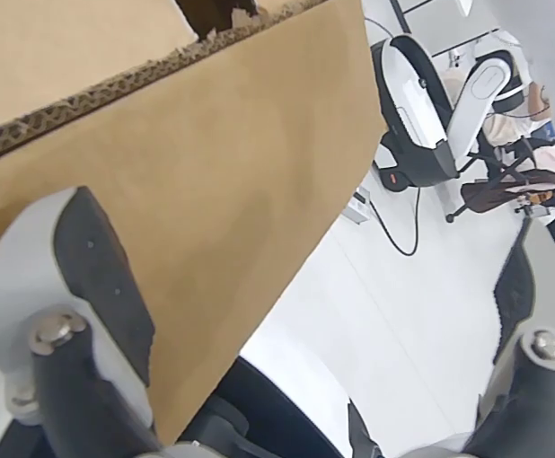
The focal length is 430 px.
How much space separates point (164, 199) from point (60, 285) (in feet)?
0.203

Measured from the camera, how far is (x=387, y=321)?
188.4cm

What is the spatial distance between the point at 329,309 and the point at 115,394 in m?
1.550

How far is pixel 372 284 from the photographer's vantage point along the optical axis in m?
1.860

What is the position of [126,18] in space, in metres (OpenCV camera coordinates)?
(-0.049, -0.068, 0.136)

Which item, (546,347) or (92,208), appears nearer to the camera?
(546,347)

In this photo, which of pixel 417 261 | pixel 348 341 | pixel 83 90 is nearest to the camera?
pixel 83 90

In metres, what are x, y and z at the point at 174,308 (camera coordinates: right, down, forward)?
(-0.035, 0.027, 0.150)

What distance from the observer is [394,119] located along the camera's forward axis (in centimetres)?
182.2

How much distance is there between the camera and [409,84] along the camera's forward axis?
5.961 feet

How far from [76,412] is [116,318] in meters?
0.026

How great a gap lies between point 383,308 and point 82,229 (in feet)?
6.197

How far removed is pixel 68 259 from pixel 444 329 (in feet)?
8.100

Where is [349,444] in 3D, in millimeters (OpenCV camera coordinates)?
(153, 457, 919)

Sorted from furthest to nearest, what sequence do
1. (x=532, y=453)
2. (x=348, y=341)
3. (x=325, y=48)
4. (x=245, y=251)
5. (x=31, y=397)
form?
(x=348, y=341) → (x=325, y=48) → (x=245, y=251) → (x=31, y=397) → (x=532, y=453)

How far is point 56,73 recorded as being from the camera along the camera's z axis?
0.386ft

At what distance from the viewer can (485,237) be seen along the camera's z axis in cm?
315.3

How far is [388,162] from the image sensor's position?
80.30 inches

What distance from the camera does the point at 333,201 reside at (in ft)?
0.833

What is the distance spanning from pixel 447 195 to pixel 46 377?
2929mm

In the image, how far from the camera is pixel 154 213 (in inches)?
5.51

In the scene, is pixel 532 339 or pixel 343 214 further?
pixel 343 214

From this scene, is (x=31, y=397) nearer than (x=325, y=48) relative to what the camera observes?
Yes
